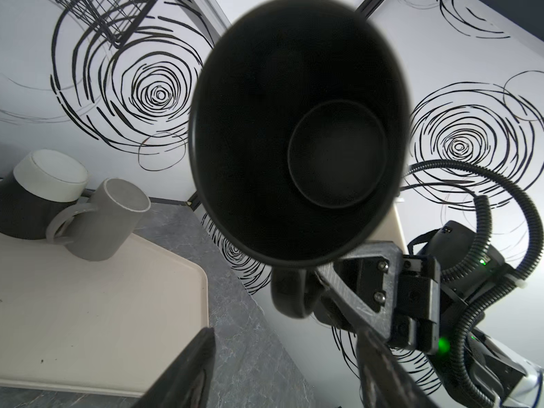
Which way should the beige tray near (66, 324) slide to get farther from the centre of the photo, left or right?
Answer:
Left
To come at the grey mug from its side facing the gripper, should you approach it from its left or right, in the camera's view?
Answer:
Right
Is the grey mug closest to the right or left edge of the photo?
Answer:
Left
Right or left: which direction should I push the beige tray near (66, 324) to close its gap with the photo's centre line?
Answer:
Right
